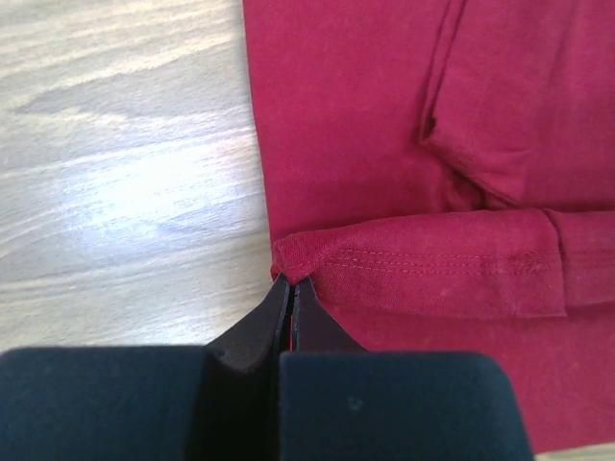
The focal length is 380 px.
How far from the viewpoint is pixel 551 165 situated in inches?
8.02

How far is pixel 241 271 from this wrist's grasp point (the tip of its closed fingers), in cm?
6.6

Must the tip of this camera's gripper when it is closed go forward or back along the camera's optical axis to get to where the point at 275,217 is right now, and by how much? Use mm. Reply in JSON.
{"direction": "forward", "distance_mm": 46}

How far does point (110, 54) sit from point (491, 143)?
0.638 ft

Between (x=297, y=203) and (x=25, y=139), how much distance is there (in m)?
0.14

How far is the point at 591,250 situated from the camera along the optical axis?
6.61 inches

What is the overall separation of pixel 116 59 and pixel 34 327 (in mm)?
147

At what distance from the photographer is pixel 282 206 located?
0.20 meters

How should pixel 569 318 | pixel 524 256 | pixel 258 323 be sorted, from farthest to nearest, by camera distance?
pixel 569 318, pixel 524 256, pixel 258 323

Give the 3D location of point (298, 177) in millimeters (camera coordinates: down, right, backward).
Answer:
(-30, -6, -193)

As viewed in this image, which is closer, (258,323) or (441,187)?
(258,323)

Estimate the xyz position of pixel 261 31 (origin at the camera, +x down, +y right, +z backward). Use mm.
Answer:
(-99, -23, -181)

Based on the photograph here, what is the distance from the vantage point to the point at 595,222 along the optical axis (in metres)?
0.17

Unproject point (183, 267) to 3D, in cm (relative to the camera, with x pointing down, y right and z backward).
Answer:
(1.7, -6.9, -20.3)

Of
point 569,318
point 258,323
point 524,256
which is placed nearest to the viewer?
point 258,323

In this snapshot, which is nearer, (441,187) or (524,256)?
(524,256)

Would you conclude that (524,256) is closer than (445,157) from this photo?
Yes

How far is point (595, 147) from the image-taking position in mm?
205

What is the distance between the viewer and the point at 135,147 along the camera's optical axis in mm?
191

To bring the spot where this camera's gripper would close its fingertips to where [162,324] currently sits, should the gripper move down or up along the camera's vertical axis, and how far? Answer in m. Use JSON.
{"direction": "down", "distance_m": 0.030}

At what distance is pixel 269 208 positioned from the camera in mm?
195

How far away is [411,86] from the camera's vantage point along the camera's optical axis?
0.19 meters

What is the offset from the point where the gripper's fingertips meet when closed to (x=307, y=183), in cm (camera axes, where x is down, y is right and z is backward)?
(-4.5, 0.5, -4.5)

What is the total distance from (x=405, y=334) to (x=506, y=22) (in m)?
0.17

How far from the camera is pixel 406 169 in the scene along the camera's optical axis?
19.8 centimetres

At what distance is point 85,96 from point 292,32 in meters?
0.11

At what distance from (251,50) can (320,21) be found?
0.04m
